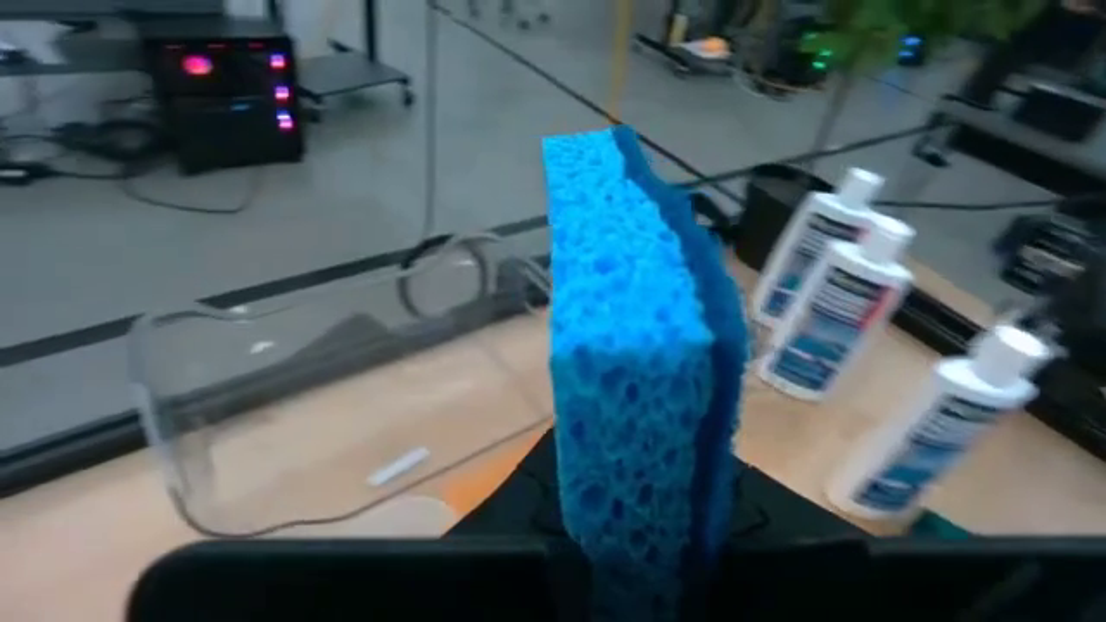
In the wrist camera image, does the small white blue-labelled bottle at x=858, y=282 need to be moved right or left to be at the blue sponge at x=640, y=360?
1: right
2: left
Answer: 2
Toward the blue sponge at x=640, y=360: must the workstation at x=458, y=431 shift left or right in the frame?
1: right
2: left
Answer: 1
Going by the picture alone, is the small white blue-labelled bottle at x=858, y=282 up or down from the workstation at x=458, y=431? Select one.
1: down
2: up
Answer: 2
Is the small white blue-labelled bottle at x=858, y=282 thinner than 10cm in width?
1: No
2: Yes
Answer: 2
